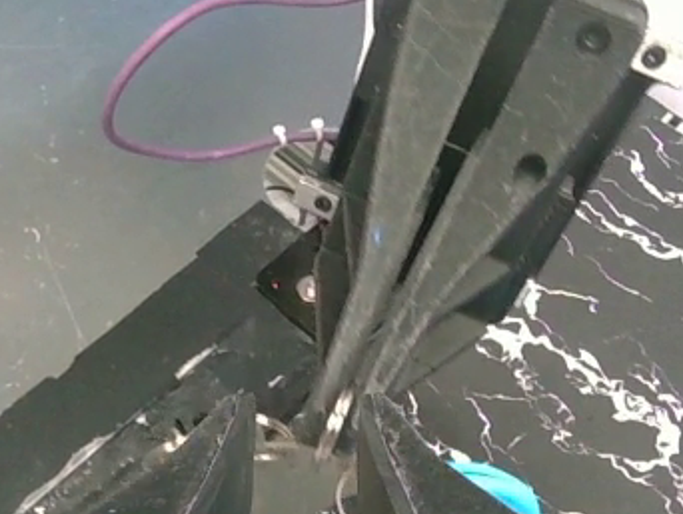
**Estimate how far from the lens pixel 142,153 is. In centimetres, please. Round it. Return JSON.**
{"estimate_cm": 57}

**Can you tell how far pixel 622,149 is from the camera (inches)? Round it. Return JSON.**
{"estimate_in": 25}

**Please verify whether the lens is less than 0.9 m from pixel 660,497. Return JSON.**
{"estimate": true}

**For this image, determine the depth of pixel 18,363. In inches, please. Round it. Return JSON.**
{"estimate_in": 18}

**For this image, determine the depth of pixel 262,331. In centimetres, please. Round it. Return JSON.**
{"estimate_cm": 50}

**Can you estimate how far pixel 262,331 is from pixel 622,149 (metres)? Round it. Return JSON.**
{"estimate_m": 0.33}

